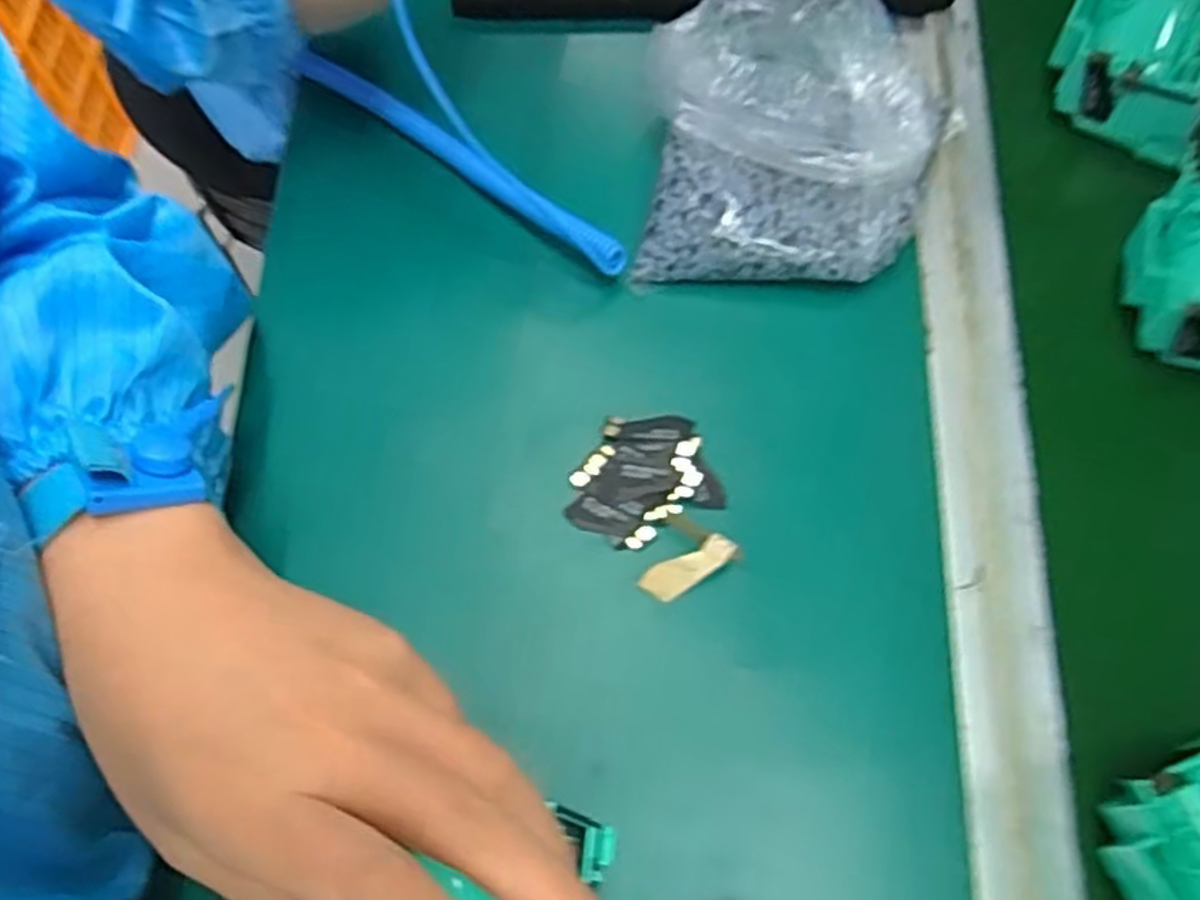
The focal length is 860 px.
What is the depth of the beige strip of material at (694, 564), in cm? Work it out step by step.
Endpoints: (647, 594), (730, 539)
Actual span ≈ 3.9 cm
Span in pixels = √((730 − 647)² + (594 − 539)²) = 100 px
Distance = focal length × actual span ÷ span in pixels = 860 × 3.9 ÷ 100 = 33.5 cm
